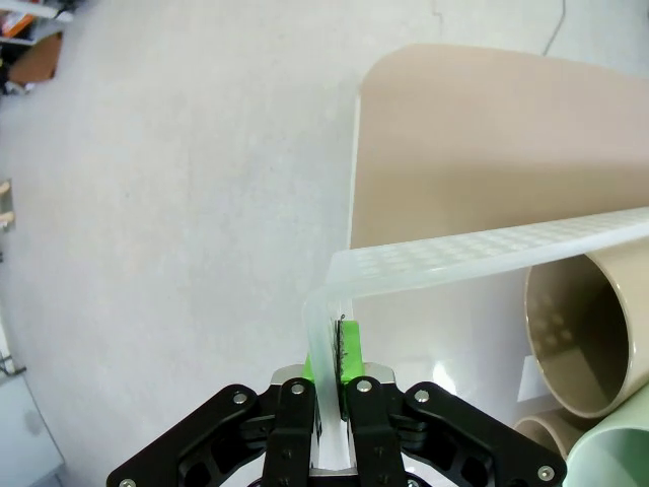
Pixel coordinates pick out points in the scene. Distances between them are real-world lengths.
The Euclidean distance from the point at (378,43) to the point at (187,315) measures 1.3 metres.
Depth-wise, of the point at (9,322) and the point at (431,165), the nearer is the point at (431,165).
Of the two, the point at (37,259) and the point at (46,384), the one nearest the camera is the point at (37,259).
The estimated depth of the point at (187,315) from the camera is 1.5 metres.
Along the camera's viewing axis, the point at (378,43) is 1.0 metres out.
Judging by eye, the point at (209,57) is 1.2 metres from the camera.
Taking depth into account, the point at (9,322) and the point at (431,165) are 3.6 metres apart.
